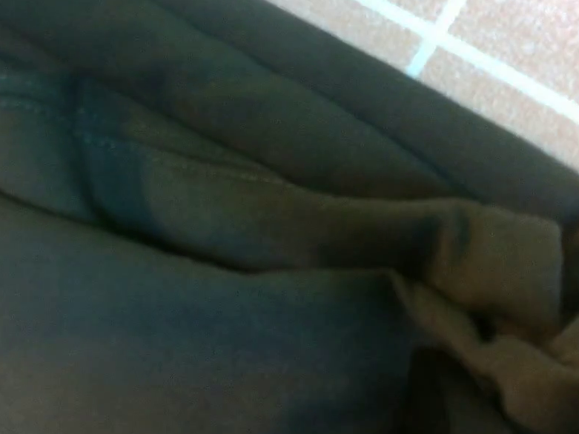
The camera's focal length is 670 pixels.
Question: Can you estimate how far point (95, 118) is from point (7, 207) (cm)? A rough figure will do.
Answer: 3

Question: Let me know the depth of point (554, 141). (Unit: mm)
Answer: 132

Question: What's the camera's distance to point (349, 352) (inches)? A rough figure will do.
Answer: 5

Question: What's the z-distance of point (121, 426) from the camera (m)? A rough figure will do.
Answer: 0.14

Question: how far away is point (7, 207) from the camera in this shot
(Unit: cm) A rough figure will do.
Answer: 15

